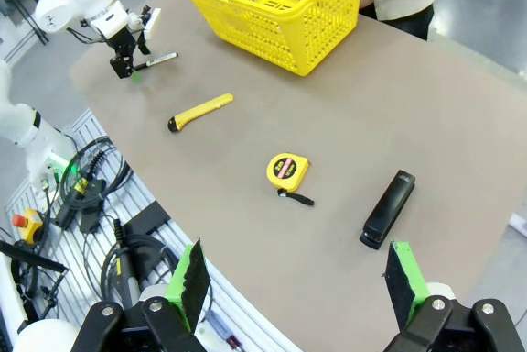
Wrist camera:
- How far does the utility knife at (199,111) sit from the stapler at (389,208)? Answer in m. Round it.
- 0.41 metres
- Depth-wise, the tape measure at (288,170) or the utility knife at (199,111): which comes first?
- the tape measure
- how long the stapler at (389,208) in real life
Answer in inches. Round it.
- 5 inches
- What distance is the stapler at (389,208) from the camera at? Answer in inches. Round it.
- 17 inches
